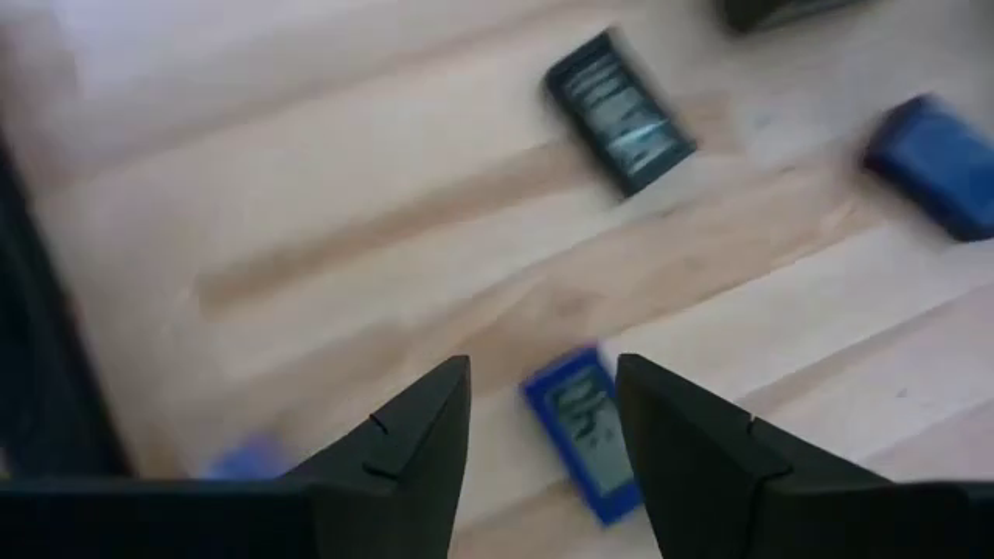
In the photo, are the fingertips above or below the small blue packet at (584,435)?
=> above
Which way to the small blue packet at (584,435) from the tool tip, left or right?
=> right
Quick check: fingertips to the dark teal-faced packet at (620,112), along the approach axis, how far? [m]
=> 0.115 m
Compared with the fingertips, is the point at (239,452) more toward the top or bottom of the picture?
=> bottom
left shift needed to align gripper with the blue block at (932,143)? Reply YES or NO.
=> NO
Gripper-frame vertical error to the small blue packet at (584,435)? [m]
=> down: 0.065 m
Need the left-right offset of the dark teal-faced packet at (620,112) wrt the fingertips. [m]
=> right: 0.037 m
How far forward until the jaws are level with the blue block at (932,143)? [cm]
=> 12.1 cm
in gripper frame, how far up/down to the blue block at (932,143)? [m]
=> up: 0.040 m
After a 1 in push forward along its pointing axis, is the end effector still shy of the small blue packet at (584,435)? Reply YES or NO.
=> YES
